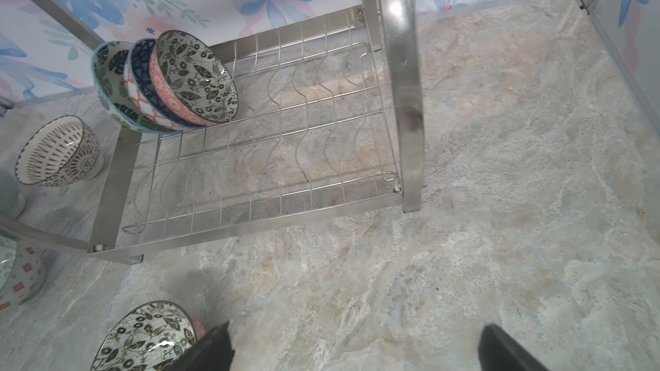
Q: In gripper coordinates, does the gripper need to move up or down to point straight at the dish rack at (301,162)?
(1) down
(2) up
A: 1
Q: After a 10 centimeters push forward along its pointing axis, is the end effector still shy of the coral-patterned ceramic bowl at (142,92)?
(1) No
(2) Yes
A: 2
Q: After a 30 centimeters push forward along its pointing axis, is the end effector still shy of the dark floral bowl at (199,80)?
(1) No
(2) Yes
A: 2
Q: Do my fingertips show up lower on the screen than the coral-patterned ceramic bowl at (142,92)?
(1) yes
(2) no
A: 1
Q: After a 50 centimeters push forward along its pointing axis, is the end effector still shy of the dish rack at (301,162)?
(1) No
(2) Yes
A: 1
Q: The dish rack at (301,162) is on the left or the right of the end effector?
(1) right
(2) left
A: 2
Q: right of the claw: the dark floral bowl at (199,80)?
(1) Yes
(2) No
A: 2
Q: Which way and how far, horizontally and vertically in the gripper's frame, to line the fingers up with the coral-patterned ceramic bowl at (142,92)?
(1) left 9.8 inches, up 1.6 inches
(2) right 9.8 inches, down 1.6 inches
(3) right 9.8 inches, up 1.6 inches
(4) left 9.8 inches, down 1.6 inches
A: 1
